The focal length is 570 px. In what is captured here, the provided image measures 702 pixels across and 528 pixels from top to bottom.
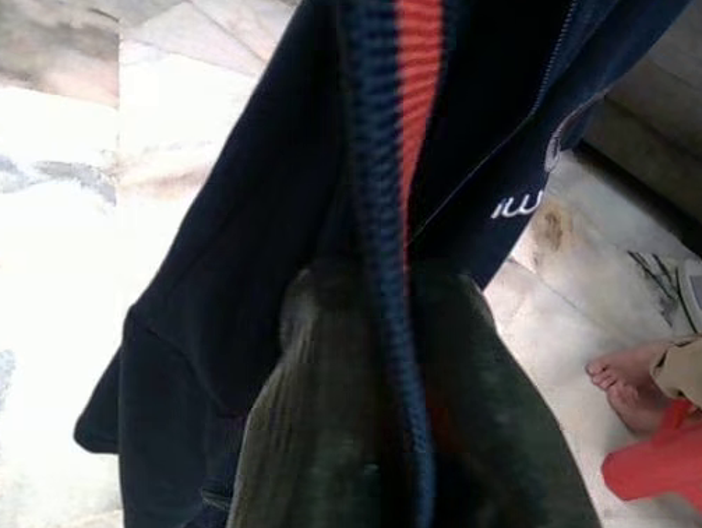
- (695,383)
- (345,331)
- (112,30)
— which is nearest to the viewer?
(345,331)

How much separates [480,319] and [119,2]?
4.455 feet

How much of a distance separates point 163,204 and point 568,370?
828 millimetres

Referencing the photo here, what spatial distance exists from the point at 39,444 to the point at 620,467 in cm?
89.6

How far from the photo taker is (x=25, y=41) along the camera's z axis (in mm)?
1039

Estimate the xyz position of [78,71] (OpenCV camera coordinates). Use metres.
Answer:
(-0.514, -0.363, 1.038)

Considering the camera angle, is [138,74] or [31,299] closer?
[31,299]

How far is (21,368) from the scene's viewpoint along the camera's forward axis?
0.742 m

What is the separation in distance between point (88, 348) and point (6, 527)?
0.233 metres

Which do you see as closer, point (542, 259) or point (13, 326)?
point (13, 326)

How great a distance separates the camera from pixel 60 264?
32.77 inches

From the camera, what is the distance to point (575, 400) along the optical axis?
3.551 feet

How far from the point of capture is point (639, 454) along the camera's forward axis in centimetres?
93.2

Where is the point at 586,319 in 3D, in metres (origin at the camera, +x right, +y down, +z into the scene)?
(0.510, 0.119, 1.221)

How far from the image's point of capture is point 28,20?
1072 millimetres

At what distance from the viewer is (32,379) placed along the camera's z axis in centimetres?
73.9

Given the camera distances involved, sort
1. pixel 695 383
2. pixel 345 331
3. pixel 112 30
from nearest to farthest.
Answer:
pixel 345 331 < pixel 695 383 < pixel 112 30

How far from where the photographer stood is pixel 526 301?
118.3 centimetres

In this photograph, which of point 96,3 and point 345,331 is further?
point 96,3

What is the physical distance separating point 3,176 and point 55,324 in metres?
0.274

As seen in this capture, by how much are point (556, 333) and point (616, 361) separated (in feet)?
0.401

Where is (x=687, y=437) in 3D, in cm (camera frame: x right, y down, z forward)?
(50.4, 26.0, 84.9)

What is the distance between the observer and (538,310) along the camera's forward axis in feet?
3.872
